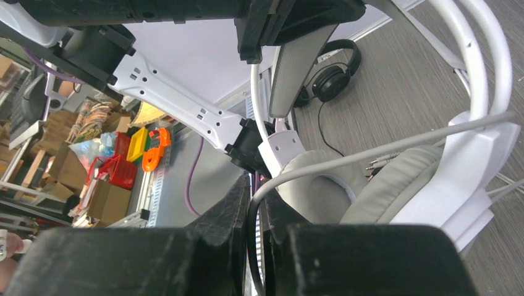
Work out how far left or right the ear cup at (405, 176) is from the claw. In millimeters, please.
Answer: 92 mm right to line up with the ear cup at (405, 176).
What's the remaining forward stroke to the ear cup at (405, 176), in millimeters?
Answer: Looks like 10 mm.
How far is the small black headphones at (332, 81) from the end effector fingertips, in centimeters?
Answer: Estimated at 38.7 cm.
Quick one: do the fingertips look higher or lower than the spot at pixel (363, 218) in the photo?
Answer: The fingertips are higher in the photo.
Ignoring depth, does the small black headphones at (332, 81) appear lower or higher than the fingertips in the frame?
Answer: In the frame, the small black headphones at (332, 81) appears higher than the fingertips.
